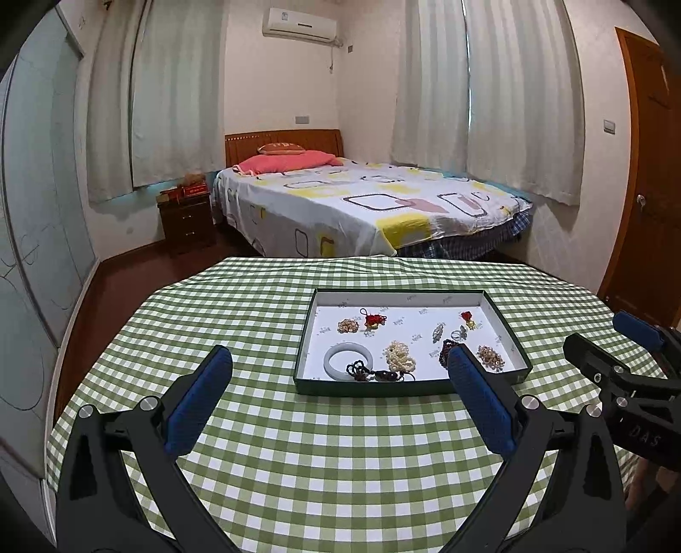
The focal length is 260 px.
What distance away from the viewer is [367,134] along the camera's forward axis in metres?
2.52

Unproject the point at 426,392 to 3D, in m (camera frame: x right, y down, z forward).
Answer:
(0.110, 0.153, 0.303)

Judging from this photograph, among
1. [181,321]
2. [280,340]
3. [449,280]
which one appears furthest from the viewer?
[449,280]

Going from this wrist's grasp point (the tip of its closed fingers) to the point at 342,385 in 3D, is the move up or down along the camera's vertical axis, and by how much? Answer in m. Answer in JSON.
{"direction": "down", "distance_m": 0.098}

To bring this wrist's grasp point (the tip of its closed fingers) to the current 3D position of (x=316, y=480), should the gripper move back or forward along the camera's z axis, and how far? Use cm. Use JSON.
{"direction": "forward", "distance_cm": 8.1}

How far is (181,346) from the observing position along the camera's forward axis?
15.03 inches

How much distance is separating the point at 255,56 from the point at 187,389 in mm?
3019

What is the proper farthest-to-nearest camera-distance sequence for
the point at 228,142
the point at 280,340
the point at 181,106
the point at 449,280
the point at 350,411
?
the point at 228,142 > the point at 181,106 > the point at 449,280 > the point at 280,340 > the point at 350,411

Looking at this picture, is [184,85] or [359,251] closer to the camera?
[359,251]

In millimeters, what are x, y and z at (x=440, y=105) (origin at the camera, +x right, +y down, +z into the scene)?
(790, -1342, 1659)

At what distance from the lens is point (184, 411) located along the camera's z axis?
0.213ft

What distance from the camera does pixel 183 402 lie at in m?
0.07

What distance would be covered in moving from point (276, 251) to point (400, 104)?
1.76 m

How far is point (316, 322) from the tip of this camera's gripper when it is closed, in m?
0.33

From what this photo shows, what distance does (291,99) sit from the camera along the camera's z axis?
2359 millimetres

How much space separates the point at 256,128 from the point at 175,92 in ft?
3.12

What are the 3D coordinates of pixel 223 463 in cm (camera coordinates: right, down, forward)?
(-13.2, 21.2, 21.7)

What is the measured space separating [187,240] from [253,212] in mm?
938

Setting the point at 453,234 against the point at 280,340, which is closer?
the point at 280,340

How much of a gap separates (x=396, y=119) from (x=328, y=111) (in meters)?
1.03

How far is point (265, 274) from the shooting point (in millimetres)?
597

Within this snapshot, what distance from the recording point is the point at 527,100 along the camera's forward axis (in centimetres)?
110.0

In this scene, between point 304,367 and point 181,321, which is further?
point 181,321

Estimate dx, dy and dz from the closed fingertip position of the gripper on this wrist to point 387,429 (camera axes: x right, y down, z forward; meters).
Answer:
(0.056, 0.147, 0.138)

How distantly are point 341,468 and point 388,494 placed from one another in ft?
0.20

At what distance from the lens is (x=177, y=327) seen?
0.42 metres

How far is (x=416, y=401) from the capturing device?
302mm
